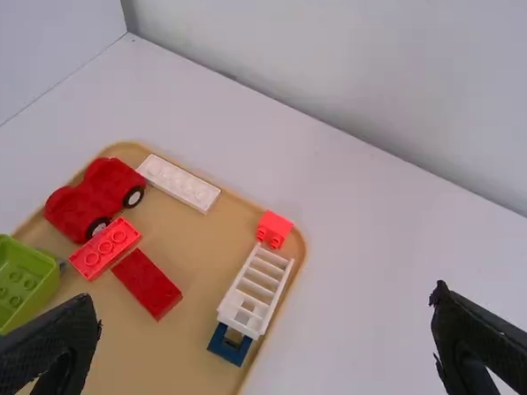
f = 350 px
fingertips → the green box at (11,282):
315 mm.
axial distance tip to the red car at (95,197):
243 mm.
lateral correction for the wooden tray at (300,246):
Right.
the red car at (95,197) left-right relation to gripper:
Left.
fingertips to the wooden tray at (300,246) along approach axis:
241 mm.
